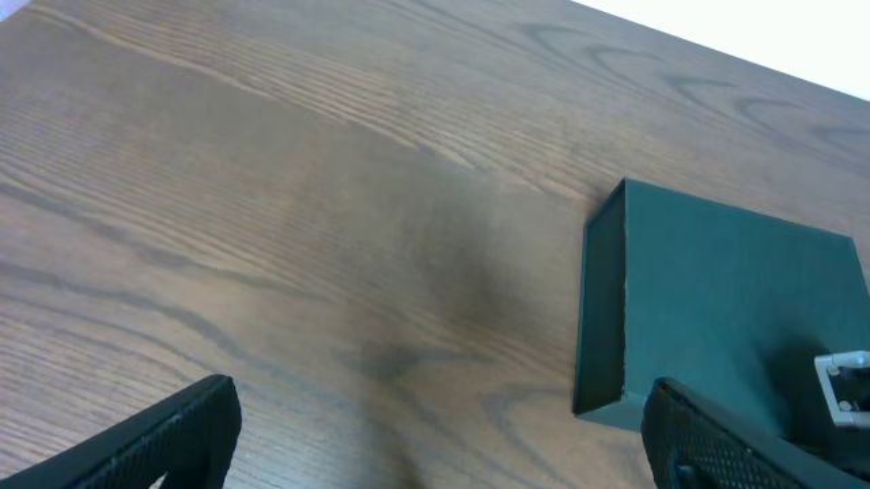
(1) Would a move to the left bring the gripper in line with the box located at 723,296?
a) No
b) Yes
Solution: a)
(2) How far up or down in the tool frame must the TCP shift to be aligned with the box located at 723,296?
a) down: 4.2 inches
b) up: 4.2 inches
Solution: a)
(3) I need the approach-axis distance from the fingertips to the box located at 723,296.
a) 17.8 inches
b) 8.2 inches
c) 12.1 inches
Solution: b)
